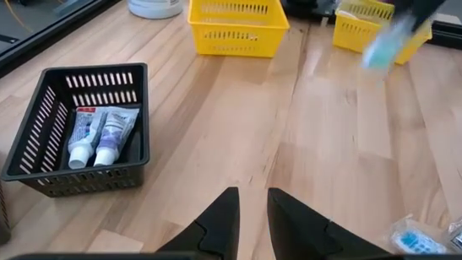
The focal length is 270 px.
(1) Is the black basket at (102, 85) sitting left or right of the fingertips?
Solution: left
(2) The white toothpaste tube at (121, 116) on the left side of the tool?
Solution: yes
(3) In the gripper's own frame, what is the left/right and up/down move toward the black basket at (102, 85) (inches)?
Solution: left: 6.4 in and up: 0.9 in
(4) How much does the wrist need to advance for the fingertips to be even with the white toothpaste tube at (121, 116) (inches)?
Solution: roughly 8.5 in
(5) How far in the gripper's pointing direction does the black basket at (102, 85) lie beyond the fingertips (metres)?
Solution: roughly 0.237 m
